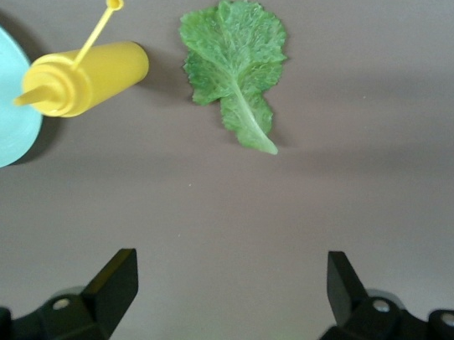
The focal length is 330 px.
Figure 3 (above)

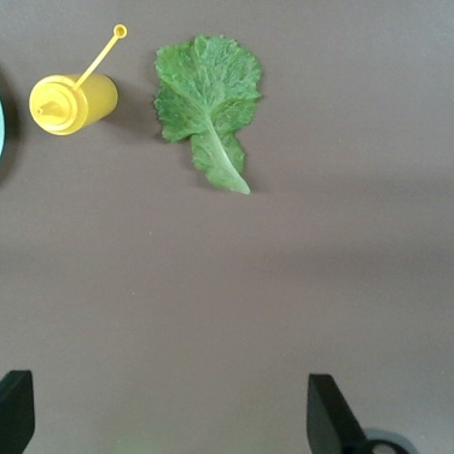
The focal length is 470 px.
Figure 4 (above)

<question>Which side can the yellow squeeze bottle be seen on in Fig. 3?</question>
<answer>Left</answer>
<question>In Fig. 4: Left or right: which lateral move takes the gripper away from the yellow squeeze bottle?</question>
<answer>Right</answer>
